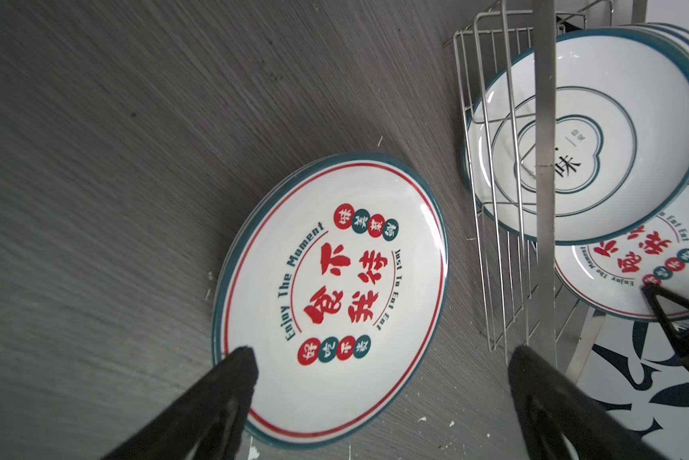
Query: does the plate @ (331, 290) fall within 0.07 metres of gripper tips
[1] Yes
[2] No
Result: 2
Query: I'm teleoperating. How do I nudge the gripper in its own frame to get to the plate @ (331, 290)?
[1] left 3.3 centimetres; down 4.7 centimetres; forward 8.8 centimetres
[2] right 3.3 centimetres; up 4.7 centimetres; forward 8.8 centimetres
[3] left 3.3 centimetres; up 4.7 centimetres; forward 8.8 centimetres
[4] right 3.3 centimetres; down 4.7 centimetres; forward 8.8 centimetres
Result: 1
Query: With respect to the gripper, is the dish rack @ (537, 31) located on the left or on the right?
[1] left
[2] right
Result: 2
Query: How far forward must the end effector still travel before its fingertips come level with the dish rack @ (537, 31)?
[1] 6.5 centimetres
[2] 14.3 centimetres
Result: 2
